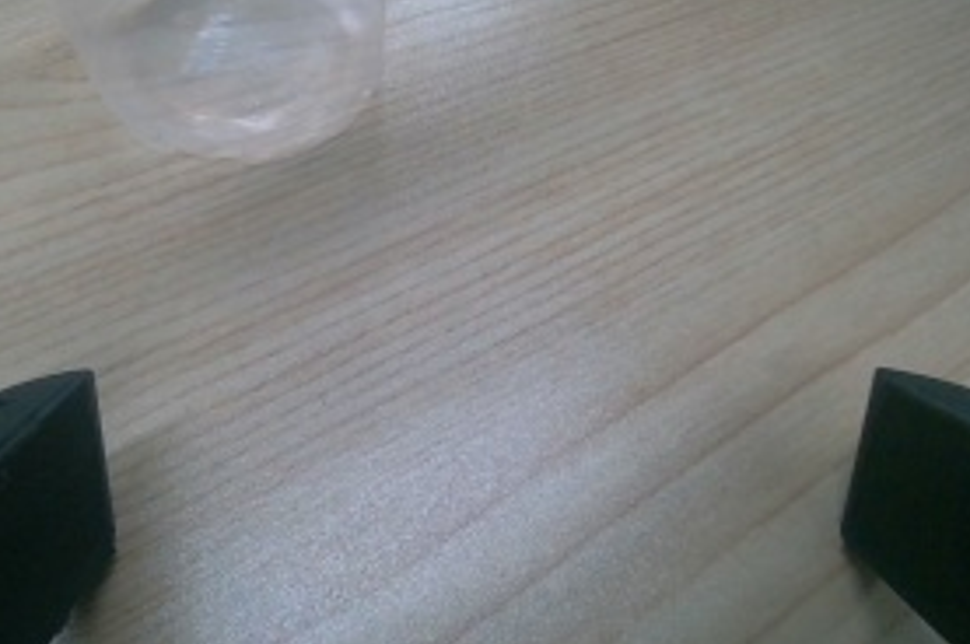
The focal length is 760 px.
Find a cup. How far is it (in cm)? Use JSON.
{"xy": [222, 22], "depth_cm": 13.9}
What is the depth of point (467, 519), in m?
0.10
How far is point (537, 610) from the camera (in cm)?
9.6
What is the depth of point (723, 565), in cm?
9.9
